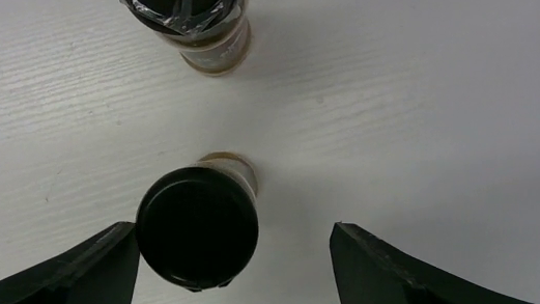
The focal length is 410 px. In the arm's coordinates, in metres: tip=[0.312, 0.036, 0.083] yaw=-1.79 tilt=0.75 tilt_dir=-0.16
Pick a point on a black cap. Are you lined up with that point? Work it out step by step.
Black cap: pixel (197, 220)
Going straight down, the gripper lands at: (233, 231)
Error right in the image ~ -0.010 m
Error up in the image ~ 0.009 m
Image right, in the arm's axes = (cos(yaw), sin(yaw)) = (cos(-1.79), sin(-1.79)) = (-0.217, -0.976)
Image up, in the arm's axes = (-sin(yaw), cos(yaw)) = (0.976, -0.217)
Move = error right * image right + error up * image up = -0.010 * (-0.217, -0.976) + 0.009 * (0.976, -0.217) = (0.011, 0.008) m
New position = tip + move = (0.312, 0.036) + (0.011, 0.008) = (0.323, 0.044) m
Distance to move = sqrt(0.011**2 + 0.008**2) = 0.014 m
Lined up (within 0.02 m)? 0.014 < 0.02, so yes
